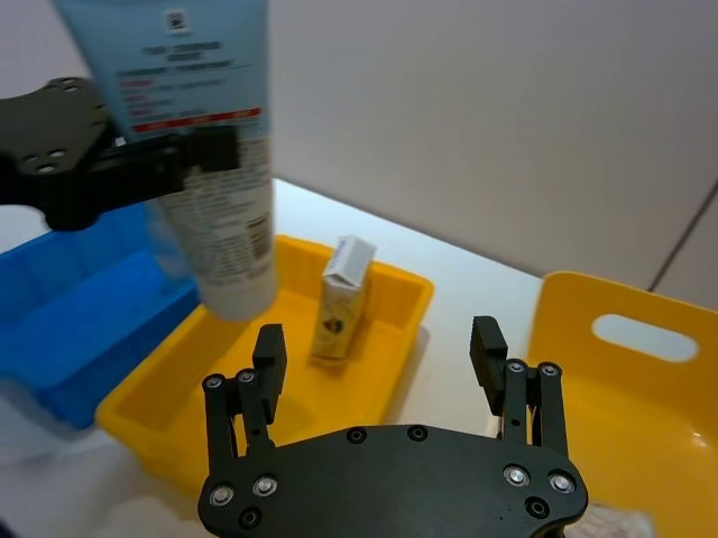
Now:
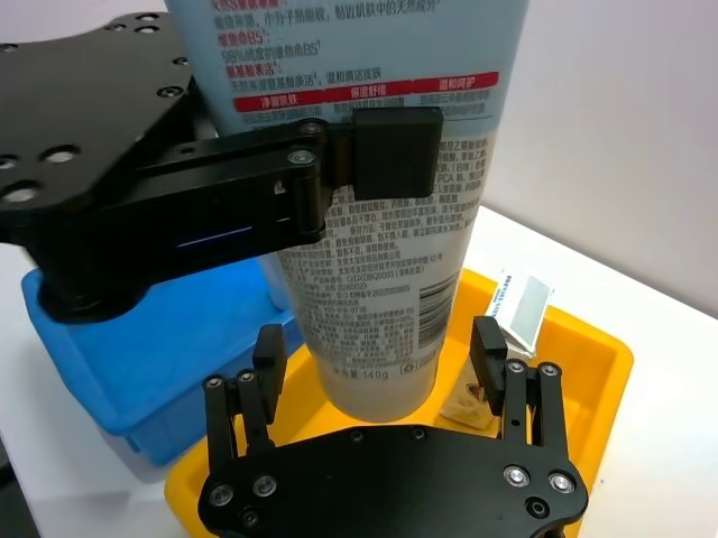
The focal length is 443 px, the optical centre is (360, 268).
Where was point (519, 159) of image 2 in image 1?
[360, 161]
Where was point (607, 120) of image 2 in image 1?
[413, 128]
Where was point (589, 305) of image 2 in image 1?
[418, 266]
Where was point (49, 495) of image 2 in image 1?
out of view
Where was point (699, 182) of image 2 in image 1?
[476, 169]
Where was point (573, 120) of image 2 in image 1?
[392, 129]
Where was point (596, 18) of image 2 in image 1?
[393, 56]
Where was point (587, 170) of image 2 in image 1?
[407, 166]
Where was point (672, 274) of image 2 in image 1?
[474, 237]
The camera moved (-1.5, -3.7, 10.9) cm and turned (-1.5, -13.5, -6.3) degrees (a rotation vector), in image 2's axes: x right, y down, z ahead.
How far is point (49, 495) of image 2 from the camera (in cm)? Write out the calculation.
Same point in image 1: out of view, so can't triangulate
Estimated depth ≈ 28.8 cm
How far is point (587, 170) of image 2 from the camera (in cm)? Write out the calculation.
Same point in image 1: (407, 166)
Lens distortion: small
With the camera's turn undone = (407, 166) rotated by (1.5, 13.5, 6.3) degrees = (530, 159)
Shift in x = 530 - 587 = -57 px
Pixels from centre = 530 - 360 = 170 px
Depth = (focal length * move right - pixels from centre * move ahead) / shift = (443 * (-1.5) - 170 * 10.9) / (-57) = (-664.5 - 1853) / (-57) = -2517.5 / (-57) = 44.2 cm
